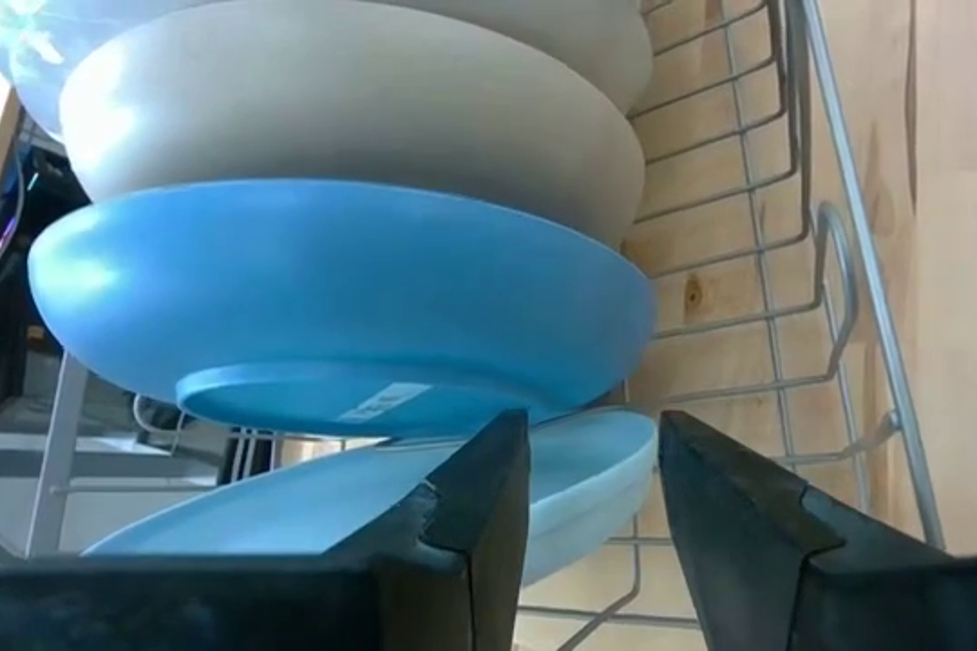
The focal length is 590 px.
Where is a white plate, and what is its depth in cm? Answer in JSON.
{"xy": [261, 89], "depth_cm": 13.4}
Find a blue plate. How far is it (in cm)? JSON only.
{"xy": [303, 306], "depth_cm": 13.1}
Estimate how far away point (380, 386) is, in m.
0.156
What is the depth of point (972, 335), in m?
0.200
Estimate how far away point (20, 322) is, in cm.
169.7
